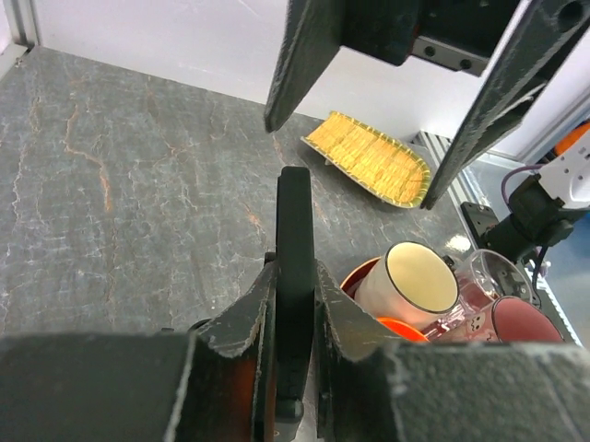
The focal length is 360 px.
Compute the lateral displacement of the white cup at (x=410, y=287) from the center of the fingertips. [centimetres] -> To line the gripper up with the white cup at (x=410, y=287), it needs to move 12.0 cm to the right.
If the hand keeps moving straight where it points, how far until the fingertips are level with the white cup at (x=410, y=287)? [centimetres] -> The white cup at (x=410, y=287) lies ahead of the gripper tips, along the gripper axis, by 11.1 cm.
